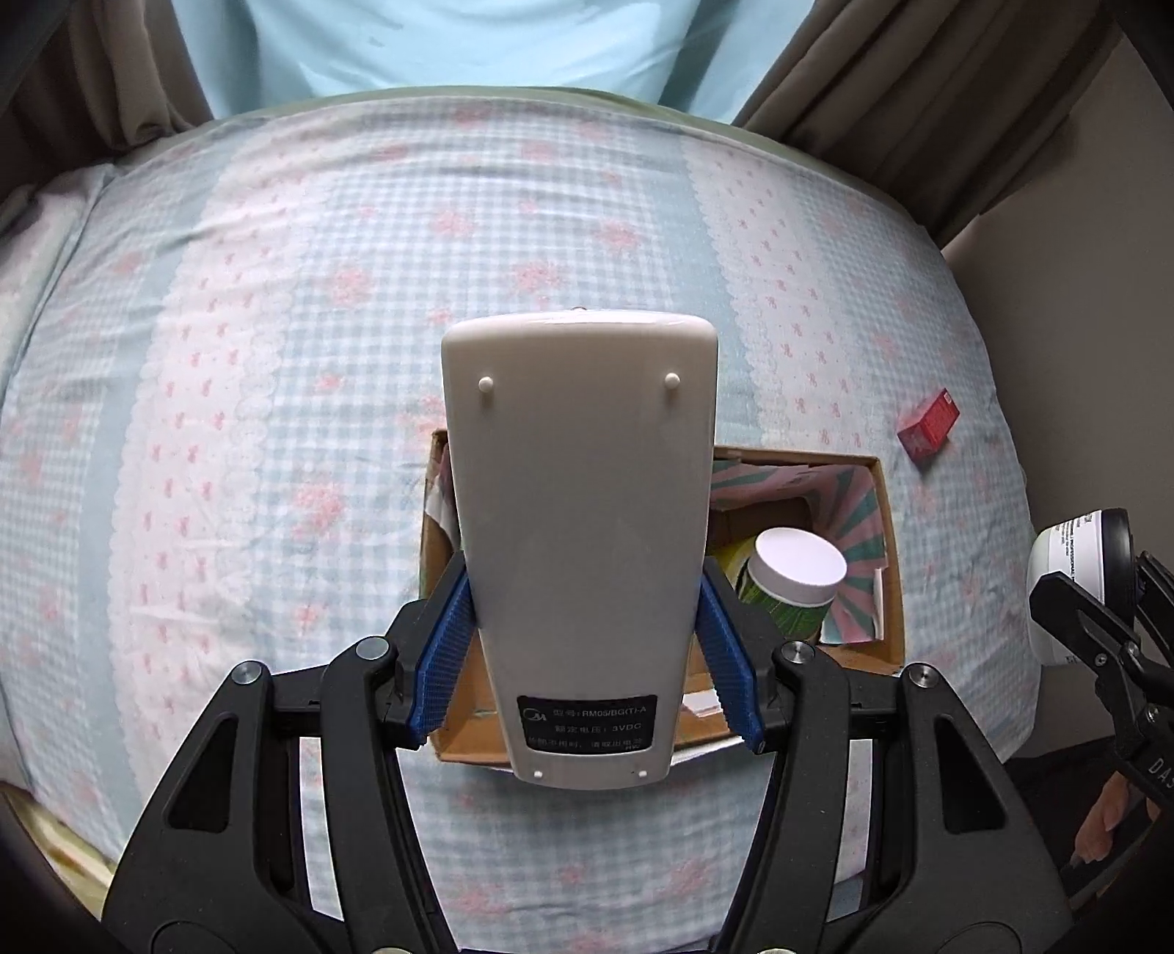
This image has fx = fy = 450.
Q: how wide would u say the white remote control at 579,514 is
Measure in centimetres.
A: around 5.8 cm
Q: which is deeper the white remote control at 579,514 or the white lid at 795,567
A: the white lid
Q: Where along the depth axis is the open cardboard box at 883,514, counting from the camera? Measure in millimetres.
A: around 292 mm
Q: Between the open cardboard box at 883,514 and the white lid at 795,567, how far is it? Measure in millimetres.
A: around 95 mm
